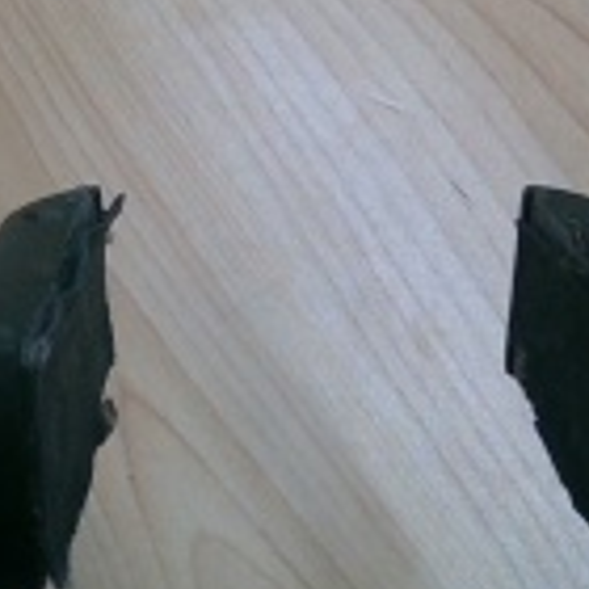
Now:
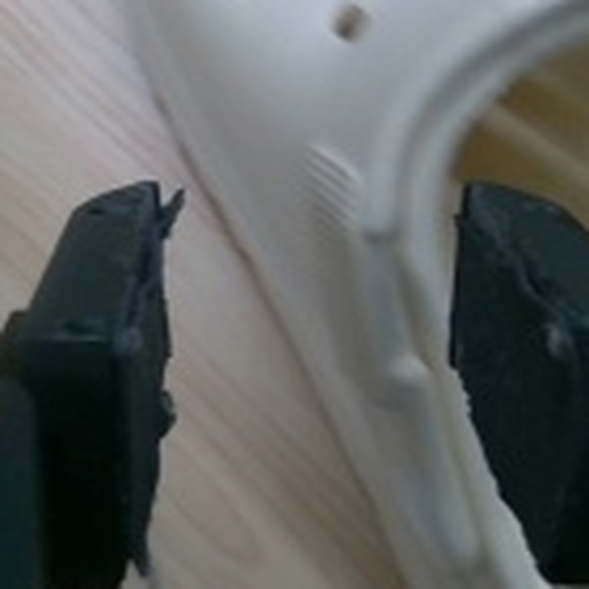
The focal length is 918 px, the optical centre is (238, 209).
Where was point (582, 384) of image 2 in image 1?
on the gripper
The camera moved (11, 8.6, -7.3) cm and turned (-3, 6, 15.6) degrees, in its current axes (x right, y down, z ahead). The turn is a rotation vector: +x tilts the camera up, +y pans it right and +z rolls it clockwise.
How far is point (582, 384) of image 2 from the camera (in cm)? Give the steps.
Same point in image 1: it moves with the camera, so can't triangulate
Estimated depth ≈ 7.3 cm
